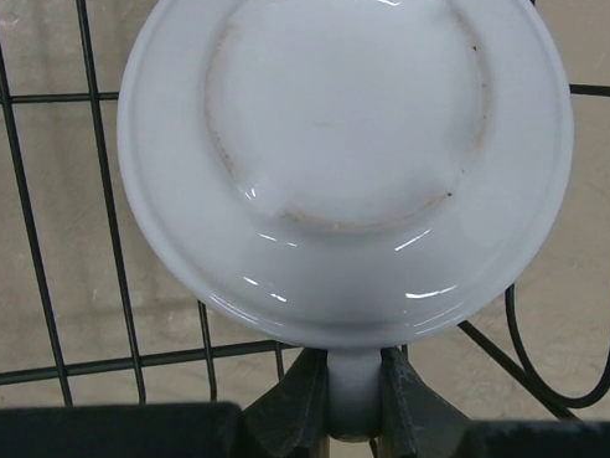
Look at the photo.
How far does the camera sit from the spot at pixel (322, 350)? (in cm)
12.8

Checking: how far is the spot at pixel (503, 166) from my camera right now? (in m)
0.109

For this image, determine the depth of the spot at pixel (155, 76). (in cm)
12.0

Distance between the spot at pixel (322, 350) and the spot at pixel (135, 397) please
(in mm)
145

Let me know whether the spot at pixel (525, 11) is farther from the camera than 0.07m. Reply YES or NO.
YES

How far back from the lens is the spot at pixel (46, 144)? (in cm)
20.3

